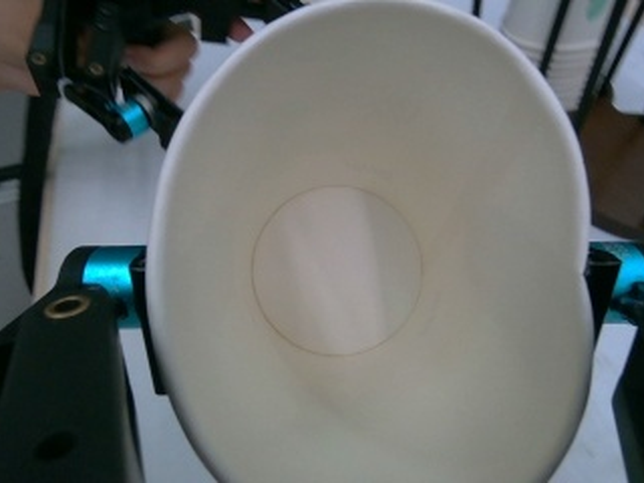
- How far does the camera sit from the cup @ column 367, row 262? Tell me briefly.
- 11.0 centimeters.
- How far away does the spot at column 242, row 21 sit from the point where this was shot? Tell me briefly.
- Close to 23.8 centimeters.
- which is nearer, the spot at column 176, row 461 or the spot at column 155, row 141
Tell me briefly.
- The spot at column 176, row 461 is the nearer one.
